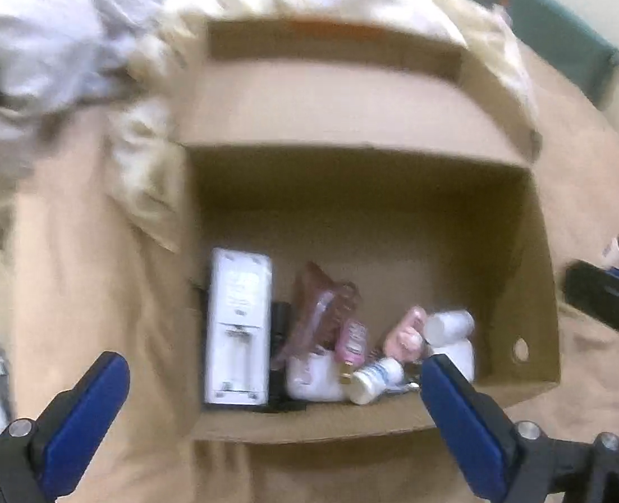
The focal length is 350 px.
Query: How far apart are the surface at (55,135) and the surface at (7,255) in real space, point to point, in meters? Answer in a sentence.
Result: From the surface at (55,135) to the surface at (7,255) it is 0.63 meters.
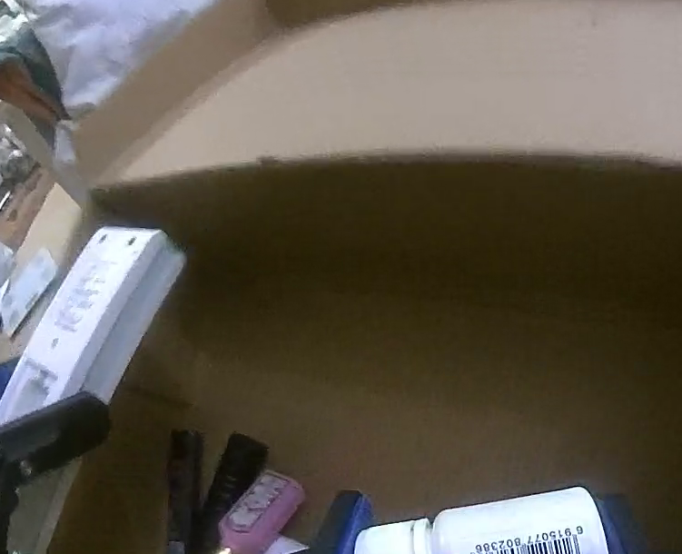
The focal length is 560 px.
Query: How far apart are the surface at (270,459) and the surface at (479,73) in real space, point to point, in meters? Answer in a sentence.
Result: From the surface at (270,459) to the surface at (479,73) it is 0.20 meters.
